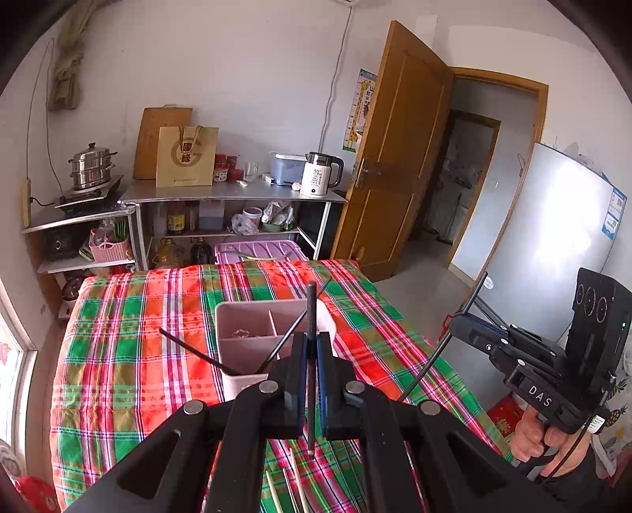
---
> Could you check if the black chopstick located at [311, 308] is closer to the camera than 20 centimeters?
yes
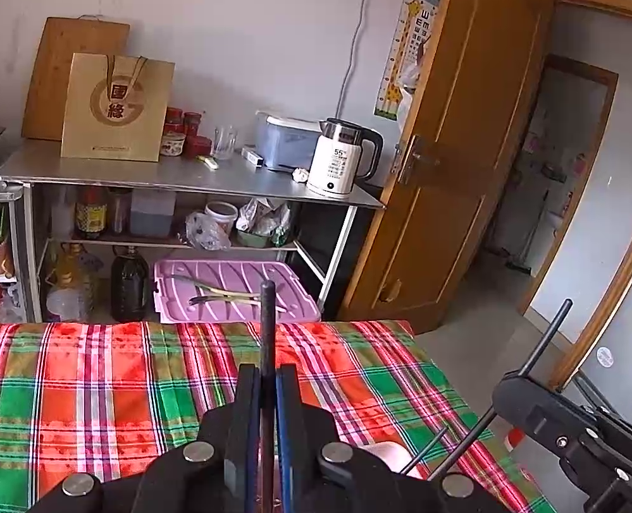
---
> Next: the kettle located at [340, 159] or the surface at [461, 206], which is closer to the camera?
kettle located at [340, 159]
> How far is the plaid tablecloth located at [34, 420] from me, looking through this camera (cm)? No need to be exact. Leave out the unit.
30
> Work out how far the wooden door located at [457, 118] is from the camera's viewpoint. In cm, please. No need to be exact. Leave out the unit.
134
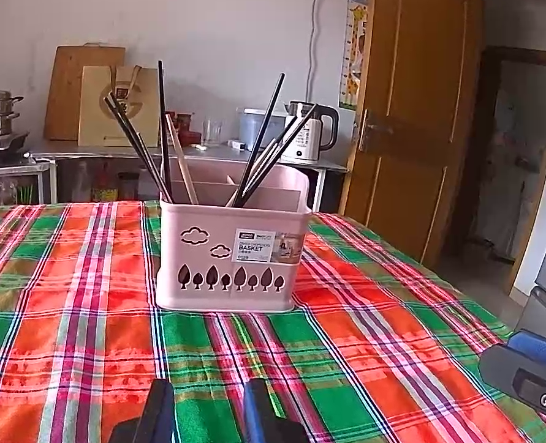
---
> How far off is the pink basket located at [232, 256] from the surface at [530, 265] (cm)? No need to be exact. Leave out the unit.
298
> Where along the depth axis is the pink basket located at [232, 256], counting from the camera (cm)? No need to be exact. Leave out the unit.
37
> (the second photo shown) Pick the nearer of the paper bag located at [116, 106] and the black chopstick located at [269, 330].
black chopstick
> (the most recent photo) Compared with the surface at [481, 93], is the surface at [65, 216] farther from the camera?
no
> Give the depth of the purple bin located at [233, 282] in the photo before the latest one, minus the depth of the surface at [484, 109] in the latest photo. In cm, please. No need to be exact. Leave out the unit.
-161
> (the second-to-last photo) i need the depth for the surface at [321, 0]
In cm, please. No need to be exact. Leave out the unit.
131
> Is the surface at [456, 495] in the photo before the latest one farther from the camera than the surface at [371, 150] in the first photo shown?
no
